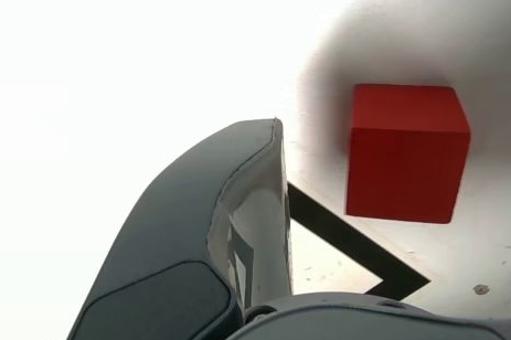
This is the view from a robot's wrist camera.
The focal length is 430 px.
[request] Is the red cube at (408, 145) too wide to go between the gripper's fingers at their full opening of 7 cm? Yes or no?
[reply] No.
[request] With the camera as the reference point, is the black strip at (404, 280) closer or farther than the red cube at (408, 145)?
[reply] Farther.
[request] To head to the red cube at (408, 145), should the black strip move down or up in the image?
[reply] Up.
